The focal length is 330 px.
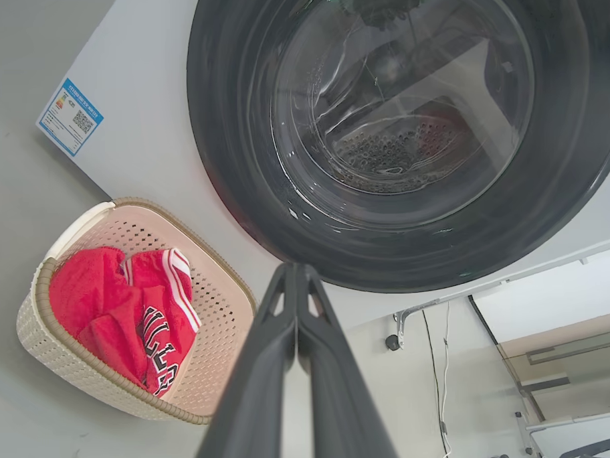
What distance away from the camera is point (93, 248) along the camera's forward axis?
1.415 ft

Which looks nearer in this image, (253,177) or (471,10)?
(471,10)

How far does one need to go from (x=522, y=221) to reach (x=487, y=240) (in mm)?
42

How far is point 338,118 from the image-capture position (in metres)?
0.423

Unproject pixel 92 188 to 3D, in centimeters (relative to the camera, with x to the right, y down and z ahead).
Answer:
(-33.9, -6.5, 51.5)

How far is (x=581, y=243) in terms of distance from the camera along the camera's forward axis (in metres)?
0.411

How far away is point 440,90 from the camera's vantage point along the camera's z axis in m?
0.375

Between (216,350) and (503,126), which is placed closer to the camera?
(503,126)

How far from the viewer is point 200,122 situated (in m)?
0.375

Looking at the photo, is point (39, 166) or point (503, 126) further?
point (39, 166)

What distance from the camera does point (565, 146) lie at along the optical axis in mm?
328

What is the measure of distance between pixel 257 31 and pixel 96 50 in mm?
195

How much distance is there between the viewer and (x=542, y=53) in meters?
0.300

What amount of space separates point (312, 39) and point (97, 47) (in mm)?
250

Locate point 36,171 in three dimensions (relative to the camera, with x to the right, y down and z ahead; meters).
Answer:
(-0.413, -0.088, 0.489)

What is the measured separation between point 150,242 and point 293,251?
20.4 cm

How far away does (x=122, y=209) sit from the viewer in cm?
41.8

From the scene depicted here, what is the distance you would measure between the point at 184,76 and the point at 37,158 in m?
0.313

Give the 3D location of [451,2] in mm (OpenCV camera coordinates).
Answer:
(143, -220, 316)

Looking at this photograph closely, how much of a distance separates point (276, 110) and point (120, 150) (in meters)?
0.221

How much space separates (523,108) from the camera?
0.335 m
